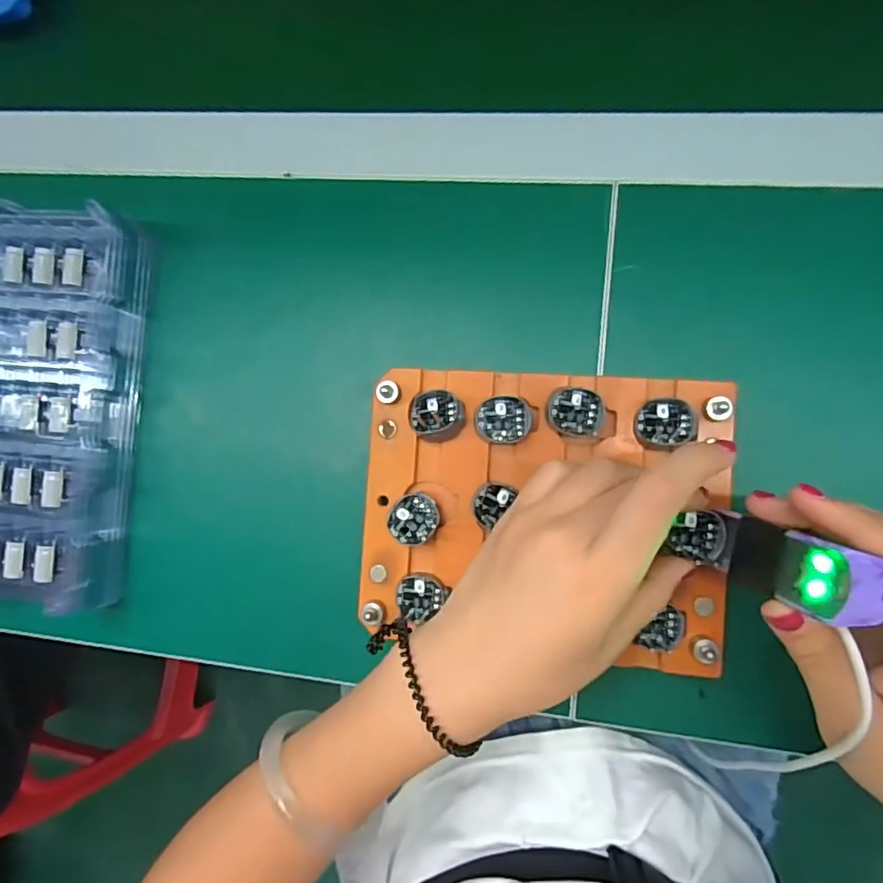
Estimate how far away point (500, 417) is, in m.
0.297
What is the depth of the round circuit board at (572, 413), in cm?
29.4
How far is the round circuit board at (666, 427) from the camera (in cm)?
28.8
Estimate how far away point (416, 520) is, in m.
0.304
